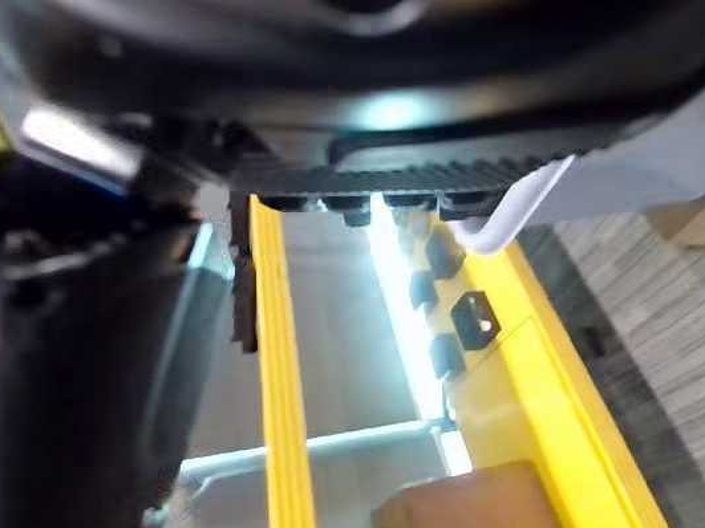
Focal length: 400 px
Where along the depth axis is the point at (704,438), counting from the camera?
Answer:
The camera is 74.5 cm from the point at (704,438).
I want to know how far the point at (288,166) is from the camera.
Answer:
6.5 cm from the camera.
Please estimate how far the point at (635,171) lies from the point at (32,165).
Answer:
Straight line: 54.5 cm.
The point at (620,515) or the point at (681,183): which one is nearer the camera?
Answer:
the point at (681,183)
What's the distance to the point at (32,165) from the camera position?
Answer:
I'd estimate 5.3 cm.
